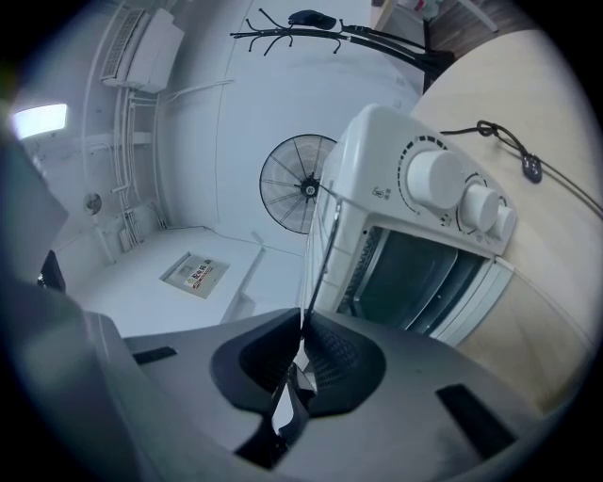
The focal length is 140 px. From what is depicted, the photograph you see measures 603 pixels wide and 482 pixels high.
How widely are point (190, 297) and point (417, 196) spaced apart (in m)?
1.374

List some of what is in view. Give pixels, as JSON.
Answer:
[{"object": "black cable", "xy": [510, 142]}]

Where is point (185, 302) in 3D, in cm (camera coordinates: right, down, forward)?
(-90.7, 52.0, 85.7)

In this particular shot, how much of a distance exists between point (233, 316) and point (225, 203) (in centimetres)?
124.0

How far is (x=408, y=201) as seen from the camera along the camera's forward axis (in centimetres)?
8.1

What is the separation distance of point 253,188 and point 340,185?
60.38 inches

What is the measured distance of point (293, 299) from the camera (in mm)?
1192

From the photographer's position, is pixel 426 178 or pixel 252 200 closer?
pixel 426 178

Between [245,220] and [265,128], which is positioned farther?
[245,220]

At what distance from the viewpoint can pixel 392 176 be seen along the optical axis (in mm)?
76

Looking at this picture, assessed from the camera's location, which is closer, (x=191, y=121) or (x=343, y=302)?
(x=343, y=302)

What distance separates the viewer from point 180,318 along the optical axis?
29.02 inches

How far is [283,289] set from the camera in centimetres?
126.6

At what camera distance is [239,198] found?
1.517 metres

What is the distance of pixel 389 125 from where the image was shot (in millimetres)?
64

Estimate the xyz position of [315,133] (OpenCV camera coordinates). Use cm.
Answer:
(12.6, -97.3, 116.5)

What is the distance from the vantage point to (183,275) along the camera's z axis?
3.660 ft

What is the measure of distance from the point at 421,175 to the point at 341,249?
76mm
